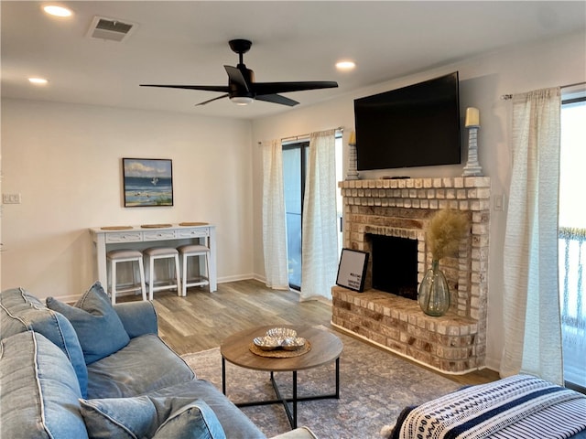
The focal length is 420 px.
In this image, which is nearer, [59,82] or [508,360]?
[508,360]

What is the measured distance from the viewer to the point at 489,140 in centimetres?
331

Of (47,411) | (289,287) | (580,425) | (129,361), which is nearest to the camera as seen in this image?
(47,411)

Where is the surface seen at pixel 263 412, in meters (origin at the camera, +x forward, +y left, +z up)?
(2.69, 0.19, -1.25)

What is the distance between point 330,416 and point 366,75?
2.95 m

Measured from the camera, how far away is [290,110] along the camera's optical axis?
221 inches

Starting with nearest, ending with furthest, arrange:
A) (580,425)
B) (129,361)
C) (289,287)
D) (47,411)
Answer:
1. (47,411)
2. (580,425)
3. (129,361)
4. (289,287)

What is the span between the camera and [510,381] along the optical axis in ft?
5.72

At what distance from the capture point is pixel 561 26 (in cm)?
267

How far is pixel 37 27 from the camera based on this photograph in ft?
8.77

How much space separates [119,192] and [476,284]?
453cm

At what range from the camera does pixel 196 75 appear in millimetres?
3832

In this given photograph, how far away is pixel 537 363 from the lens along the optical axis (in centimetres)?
296

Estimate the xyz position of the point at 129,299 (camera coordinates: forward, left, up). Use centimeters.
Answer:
(547, 215, -106)

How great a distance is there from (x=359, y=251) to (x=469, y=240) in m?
1.27

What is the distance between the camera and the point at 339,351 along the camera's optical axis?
8.41 ft

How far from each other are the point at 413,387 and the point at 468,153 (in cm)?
187

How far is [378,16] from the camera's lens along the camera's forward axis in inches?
99.3

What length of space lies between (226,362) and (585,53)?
3451 mm

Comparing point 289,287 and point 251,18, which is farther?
point 289,287

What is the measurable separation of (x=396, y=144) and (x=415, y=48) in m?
0.99

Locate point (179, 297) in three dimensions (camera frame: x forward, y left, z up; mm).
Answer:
(5531, 1507, -1043)

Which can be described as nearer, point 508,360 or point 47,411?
point 47,411
